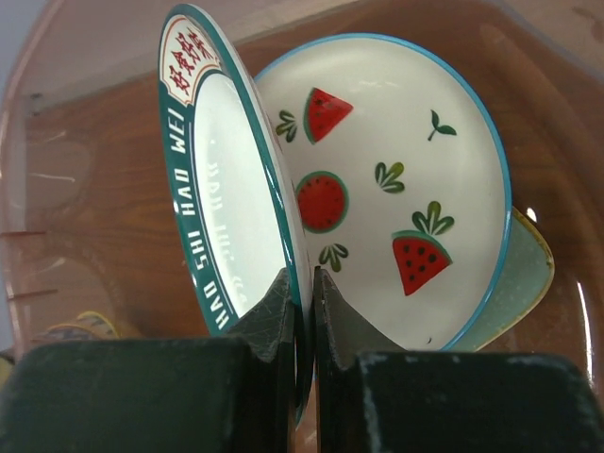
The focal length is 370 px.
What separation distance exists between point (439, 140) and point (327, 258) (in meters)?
0.095

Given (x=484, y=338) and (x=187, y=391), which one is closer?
(x=187, y=391)

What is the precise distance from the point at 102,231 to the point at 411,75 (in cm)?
43.6

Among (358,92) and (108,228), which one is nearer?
(358,92)

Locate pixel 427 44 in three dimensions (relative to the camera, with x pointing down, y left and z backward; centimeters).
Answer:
(-12.6, -7.9, -24.8)

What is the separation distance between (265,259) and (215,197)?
0.063 m

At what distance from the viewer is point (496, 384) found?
0.104 feet

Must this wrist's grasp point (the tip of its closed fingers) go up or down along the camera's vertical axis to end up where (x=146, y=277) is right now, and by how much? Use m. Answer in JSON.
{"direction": "down", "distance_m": 0.034}

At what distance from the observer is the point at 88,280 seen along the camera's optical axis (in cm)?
49.2

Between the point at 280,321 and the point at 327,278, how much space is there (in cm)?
4.0

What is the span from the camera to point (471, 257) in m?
0.175

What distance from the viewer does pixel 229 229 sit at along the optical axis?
236mm

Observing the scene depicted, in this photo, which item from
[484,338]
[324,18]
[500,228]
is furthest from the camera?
[324,18]

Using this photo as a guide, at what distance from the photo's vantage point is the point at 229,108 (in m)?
0.188

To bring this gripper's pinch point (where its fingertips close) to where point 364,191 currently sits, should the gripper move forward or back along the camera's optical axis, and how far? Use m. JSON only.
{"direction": "forward", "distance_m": 0.063}

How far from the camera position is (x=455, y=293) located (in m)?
0.181

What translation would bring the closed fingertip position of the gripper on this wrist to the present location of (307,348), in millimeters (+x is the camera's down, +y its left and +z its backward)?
(16, -1, 42)

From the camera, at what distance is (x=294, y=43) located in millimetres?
306

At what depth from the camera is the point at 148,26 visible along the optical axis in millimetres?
390

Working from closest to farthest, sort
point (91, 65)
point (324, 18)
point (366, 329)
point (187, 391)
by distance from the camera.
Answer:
point (187, 391) < point (366, 329) < point (324, 18) < point (91, 65)

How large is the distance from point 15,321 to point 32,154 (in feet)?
0.899

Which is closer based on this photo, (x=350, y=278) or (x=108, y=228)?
(x=350, y=278)

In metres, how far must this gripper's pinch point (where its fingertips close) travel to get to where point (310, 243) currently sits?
0.088

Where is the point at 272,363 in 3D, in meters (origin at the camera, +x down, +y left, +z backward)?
(0.022, 0.006, -0.061)

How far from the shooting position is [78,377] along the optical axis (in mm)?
32

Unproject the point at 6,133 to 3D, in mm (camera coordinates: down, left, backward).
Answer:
(-161, 494, -598)

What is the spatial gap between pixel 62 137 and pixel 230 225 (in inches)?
17.38
